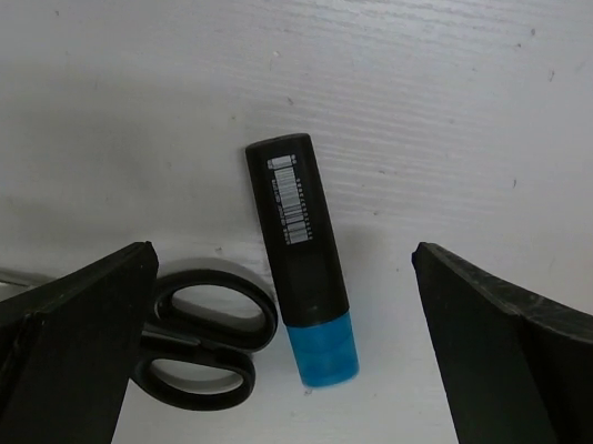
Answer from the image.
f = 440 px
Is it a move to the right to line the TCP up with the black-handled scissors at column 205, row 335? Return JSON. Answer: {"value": false}
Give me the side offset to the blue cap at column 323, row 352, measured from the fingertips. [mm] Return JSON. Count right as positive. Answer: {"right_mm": 15}
